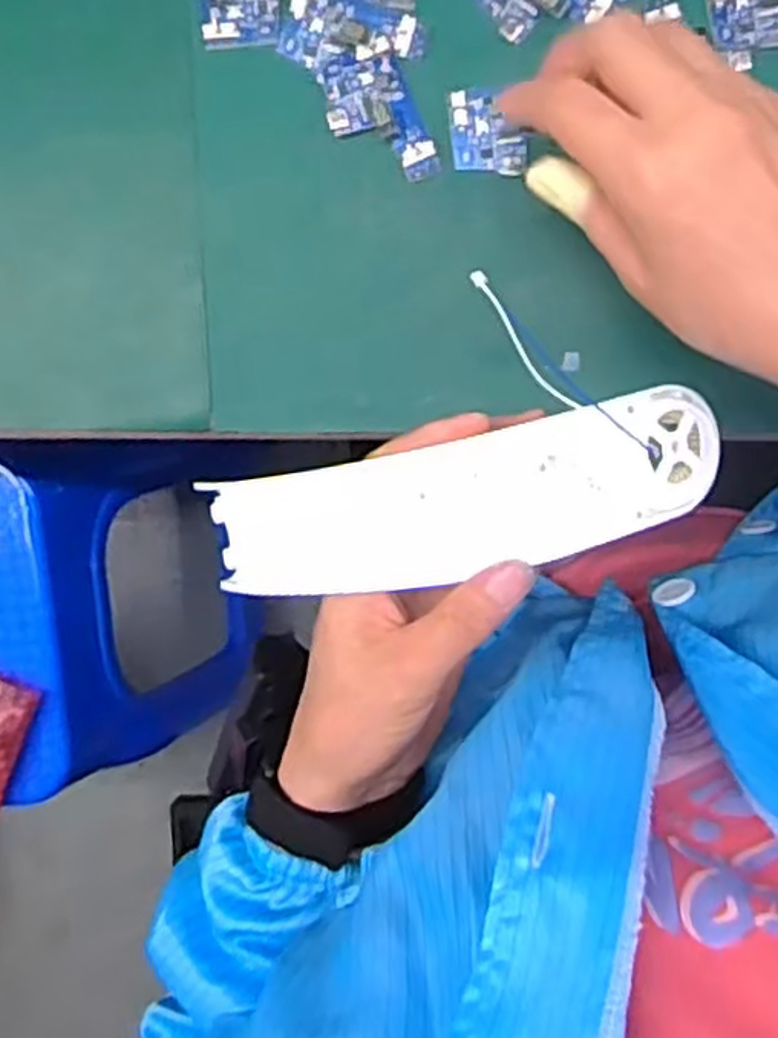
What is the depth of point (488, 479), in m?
0.350
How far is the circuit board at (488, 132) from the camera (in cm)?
40.2
